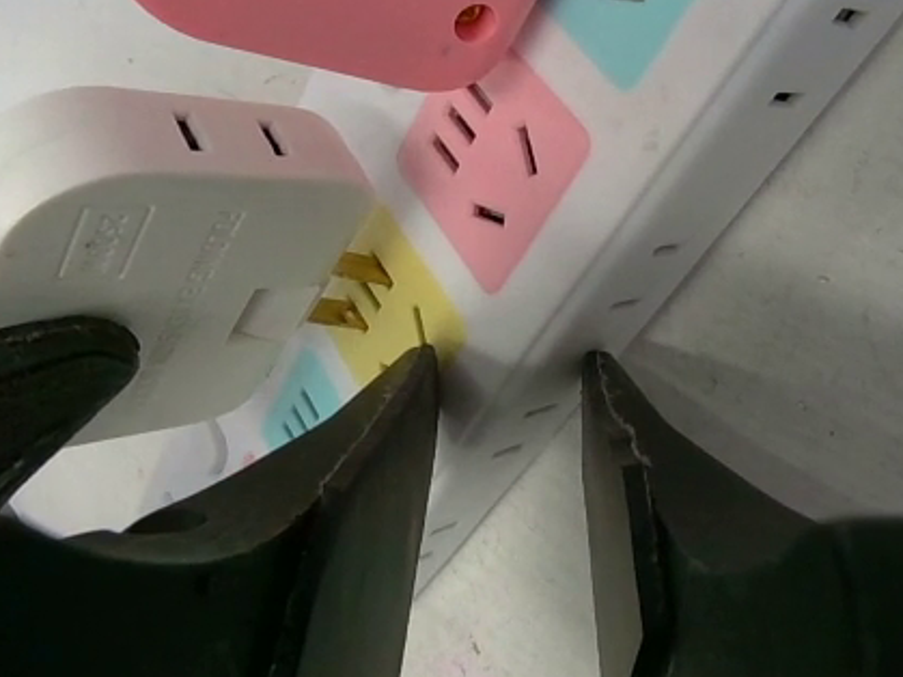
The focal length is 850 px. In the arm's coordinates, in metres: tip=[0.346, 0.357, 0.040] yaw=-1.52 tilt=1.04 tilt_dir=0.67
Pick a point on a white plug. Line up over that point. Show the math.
White plug: at (188, 220)
Spot straight below the gripper: (510, 371)
Gap right in the image: about -0.008 m
Gap up in the image: about 0.027 m
Image right, in the arm's axes = (cos(yaw), sin(yaw)) = (cos(-1.52), sin(-1.52)) = (0.051, -0.999)
Image up, in the arm's axes = (-sin(yaw), cos(yaw)) = (0.999, 0.051)
Move = gap right * image right + gap up * image up = -0.008 * (0.051, -0.999) + 0.027 * (0.999, 0.051) = (0.027, 0.009) m
Target = tip + move = (0.346, 0.357) + (0.027, 0.009) = (0.373, 0.366) m
Length of the move = sqrt(0.027^2 + 0.009^2) = 0.028 m
Lined up to begin with (within 0.02 m)? 0.028 >= 0.02, so no
